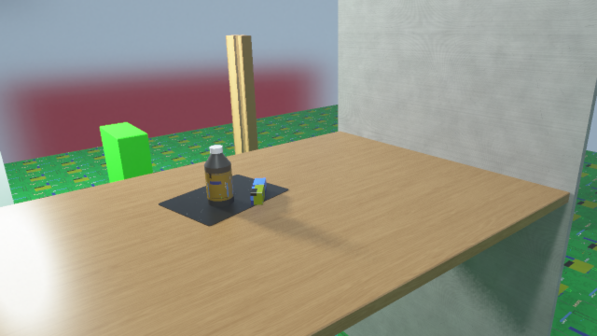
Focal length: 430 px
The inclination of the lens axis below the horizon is 19 degrees.
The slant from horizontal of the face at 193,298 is 0 degrees.
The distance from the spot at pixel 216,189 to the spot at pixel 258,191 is 9.9 cm.
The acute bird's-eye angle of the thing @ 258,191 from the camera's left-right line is 89 degrees.
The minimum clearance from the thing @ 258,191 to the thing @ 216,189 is 4.5 cm.
